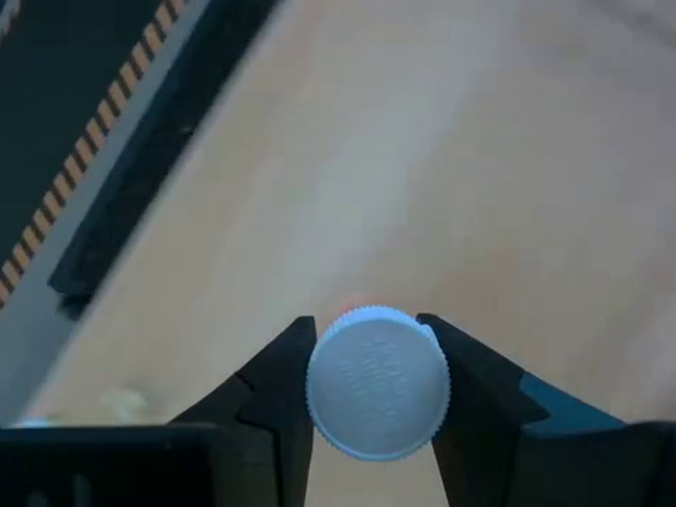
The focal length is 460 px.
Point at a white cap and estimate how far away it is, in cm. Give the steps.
Position in the image: (378, 387)
Opposite edges: (378, 307), (378, 459)
Apparent size = 459 − 307 = 152 px
Real size ≈ 2.6 cm
Distance from the camera = focal length × real size / apparent size = 460 × 2.6 / 152 = 7.9 cm
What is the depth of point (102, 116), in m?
1.32
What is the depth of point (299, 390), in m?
0.07
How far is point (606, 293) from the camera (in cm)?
31.0
